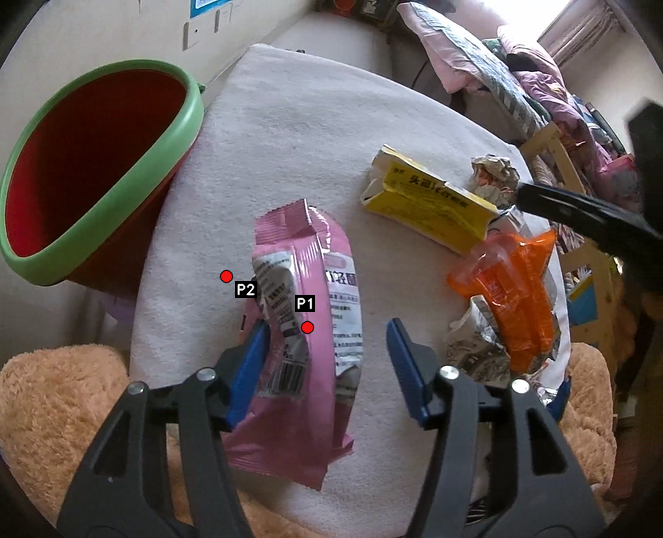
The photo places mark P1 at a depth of 4.0 inches.
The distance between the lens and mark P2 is 5.9 inches.
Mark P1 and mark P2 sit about 3.0 inches from each other.
